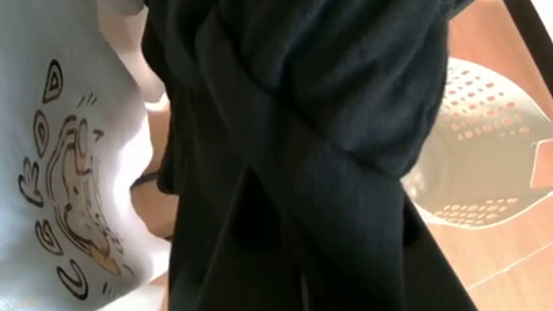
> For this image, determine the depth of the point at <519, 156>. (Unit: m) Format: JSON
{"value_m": 1.02}
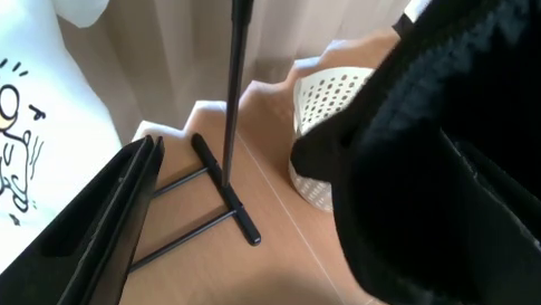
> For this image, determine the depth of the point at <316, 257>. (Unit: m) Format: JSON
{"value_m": 1.07}
